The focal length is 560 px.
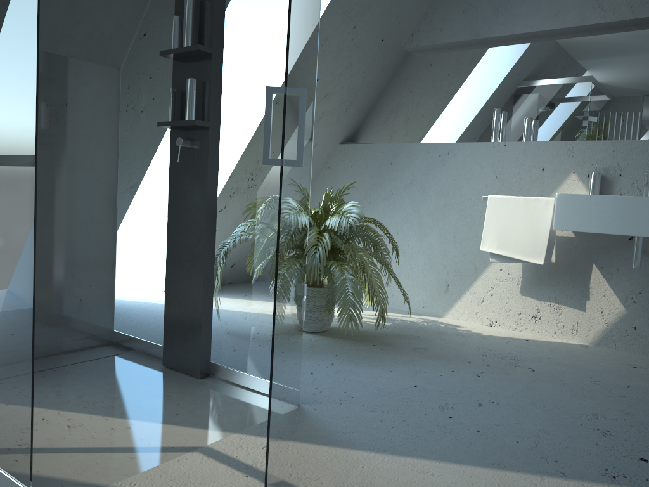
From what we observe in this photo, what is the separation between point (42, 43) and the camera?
2.43m

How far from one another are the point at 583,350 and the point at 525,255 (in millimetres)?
634

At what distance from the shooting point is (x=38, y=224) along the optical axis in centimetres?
252

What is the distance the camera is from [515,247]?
345 centimetres

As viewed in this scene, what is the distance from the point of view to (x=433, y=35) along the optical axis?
13.0 feet

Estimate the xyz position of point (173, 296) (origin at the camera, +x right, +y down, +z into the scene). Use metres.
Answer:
(-0.66, 0.23, 2.47)

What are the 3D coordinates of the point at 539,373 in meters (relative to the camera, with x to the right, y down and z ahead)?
(1.05, 0.63, 2.75)

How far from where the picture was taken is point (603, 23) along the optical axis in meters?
3.32

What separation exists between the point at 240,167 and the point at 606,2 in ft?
8.15

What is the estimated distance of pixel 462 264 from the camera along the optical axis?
12.7ft

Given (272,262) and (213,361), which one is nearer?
(272,262)

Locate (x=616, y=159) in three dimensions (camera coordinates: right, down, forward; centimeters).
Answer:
(171, -49, 329)

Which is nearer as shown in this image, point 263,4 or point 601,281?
point 263,4

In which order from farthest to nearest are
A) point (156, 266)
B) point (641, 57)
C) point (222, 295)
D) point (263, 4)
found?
1. point (641, 57)
2. point (156, 266)
3. point (222, 295)
4. point (263, 4)

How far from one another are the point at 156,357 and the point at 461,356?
1551mm

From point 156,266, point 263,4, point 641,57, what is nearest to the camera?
point 263,4

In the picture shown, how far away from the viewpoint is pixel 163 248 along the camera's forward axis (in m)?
2.60

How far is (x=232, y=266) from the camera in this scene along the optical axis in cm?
233

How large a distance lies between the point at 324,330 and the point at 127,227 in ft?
4.16

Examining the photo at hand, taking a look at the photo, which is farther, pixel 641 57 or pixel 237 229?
pixel 641 57

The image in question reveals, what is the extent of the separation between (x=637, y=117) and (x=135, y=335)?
307 cm

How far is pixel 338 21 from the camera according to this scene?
138 inches

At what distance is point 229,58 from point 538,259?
2154 mm
